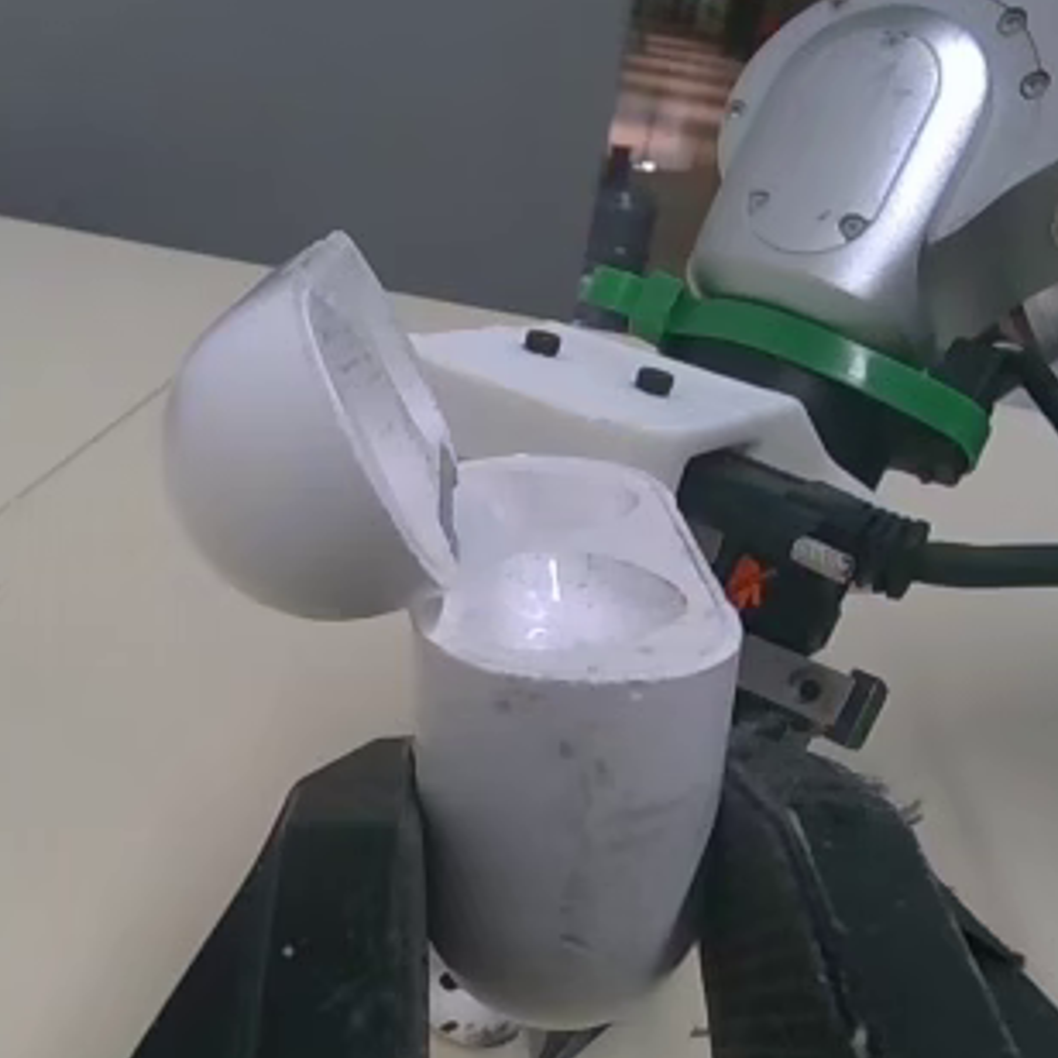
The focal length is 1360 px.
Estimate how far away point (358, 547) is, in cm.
8.7
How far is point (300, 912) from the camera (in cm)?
7.1
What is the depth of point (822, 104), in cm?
23.4
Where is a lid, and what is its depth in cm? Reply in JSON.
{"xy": [307, 441], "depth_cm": 8.4}
